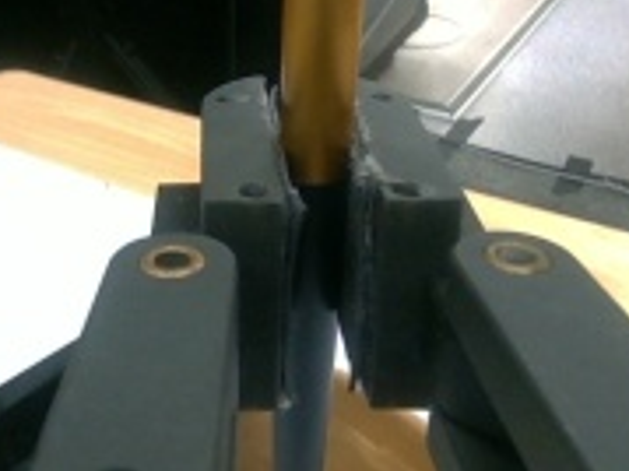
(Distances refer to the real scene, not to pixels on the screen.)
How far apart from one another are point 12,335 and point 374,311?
236mm

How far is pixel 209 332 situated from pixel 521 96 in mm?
1914

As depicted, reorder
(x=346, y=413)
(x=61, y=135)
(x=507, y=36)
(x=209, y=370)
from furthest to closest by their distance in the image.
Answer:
(x=507, y=36) → (x=61, y=135) → (x=346, y=413) → (x=209, y=370)

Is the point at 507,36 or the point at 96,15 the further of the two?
the point at 507,36

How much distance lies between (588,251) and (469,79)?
1681 millimetres

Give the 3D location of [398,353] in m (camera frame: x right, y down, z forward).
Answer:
(0.009, 0.013, 0.088)

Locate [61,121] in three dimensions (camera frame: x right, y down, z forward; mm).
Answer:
(-155, -70, 452)

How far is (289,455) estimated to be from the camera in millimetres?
121

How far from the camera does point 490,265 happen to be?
76 millimetres

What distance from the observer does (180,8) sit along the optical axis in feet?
4.36

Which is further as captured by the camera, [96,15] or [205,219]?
[96,15]

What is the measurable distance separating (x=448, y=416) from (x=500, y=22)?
2299 mm

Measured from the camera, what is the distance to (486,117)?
180.3 centimetres

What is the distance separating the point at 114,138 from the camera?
43.2cm

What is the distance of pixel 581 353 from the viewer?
6.5 cm

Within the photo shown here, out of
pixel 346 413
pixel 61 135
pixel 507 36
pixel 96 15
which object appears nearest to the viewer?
pixel 346 413

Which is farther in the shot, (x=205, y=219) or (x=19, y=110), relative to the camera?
(x=19, y=110)

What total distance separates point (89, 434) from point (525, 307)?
3.9 cm

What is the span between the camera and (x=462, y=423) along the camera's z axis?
8.3cm

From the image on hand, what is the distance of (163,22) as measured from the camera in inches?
53.57

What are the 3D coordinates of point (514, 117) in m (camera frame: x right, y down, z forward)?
(0.459, -0.276, 1.800)

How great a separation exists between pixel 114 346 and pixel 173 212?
0.03 m

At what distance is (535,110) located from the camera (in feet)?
5.99
